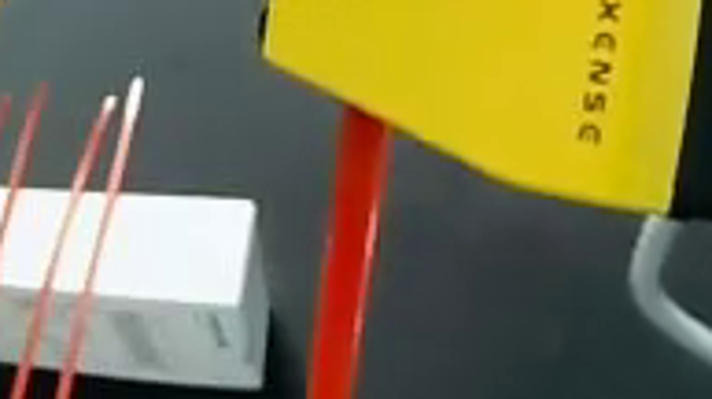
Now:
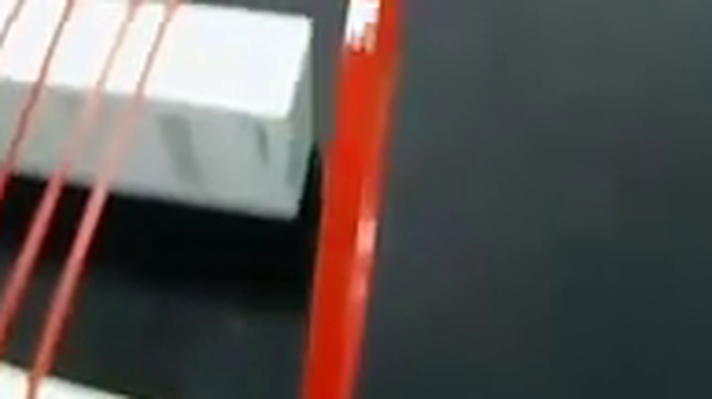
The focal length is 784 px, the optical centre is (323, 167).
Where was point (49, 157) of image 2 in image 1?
[11, 347]
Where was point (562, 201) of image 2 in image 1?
[526, 338]
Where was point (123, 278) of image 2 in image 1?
out of view
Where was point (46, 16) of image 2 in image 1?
out of view
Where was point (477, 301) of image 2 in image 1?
out of view
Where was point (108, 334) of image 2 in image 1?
out of view
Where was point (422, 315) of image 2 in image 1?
out of view
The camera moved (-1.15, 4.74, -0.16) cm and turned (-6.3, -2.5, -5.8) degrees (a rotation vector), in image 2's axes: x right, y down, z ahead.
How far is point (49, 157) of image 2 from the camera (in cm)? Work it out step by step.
Same point in image 1: (11, 347)
Lens distortion: too large to triangulate
Depth: about 45.4 cm
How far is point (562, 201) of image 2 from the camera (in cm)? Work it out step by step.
Same point in image 1: (526, 338)
Lens distortion: too large to triangulate
Depth: about 47.9 cm
